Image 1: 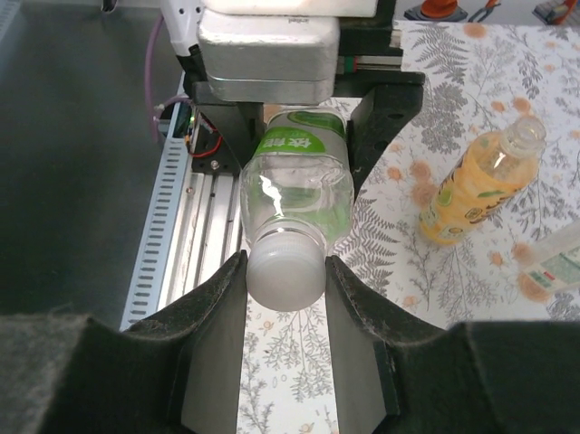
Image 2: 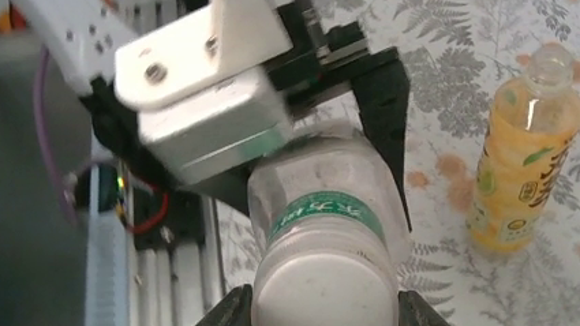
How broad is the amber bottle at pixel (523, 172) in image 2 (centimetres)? 5.9
